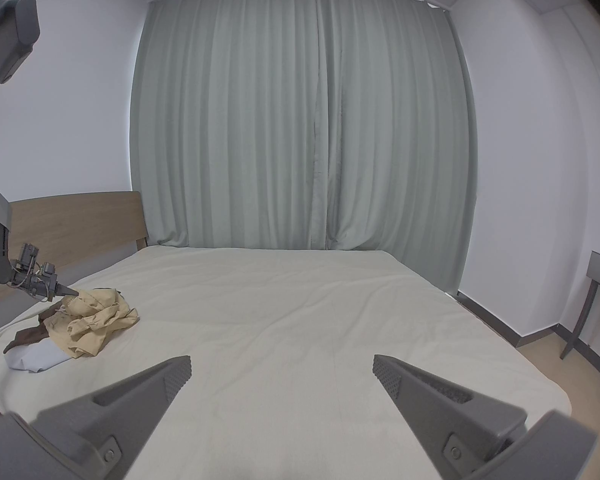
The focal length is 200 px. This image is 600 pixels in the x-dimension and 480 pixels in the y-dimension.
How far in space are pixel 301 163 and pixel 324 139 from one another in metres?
0.23

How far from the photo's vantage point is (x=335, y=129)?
127.7 centimetres

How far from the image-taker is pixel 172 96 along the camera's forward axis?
1169mm

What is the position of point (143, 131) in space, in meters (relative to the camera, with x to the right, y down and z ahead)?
(-1.195, -0.888, 1.170)

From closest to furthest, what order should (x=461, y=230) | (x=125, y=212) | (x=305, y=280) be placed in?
(x=305, y=280) < (x=125, y=212) < (x=461, y=230)

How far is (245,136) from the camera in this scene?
1.30 meters

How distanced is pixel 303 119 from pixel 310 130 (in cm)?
9.5

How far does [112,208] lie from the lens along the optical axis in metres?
1.01

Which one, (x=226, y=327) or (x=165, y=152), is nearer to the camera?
(x=226, y=327)

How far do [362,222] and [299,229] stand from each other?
469 mm

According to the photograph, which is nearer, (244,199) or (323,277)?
(323,277)

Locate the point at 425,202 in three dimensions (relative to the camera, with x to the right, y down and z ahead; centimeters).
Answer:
(97.0, -30.5, 139.8)

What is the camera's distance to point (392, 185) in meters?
1.40

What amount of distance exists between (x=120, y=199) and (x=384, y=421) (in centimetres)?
179.8

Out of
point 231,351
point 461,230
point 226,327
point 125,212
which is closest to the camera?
point 231,351

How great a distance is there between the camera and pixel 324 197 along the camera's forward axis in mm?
1378

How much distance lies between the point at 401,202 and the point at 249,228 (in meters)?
1.16

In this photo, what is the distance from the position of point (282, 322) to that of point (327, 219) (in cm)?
99.3

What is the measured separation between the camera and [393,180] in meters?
1.38

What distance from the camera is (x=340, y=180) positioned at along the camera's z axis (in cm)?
141.2

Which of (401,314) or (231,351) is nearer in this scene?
(231,351)

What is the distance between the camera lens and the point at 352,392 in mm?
331

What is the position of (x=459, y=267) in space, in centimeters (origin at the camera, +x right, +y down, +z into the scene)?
(141.1, 21.1, 147.2)
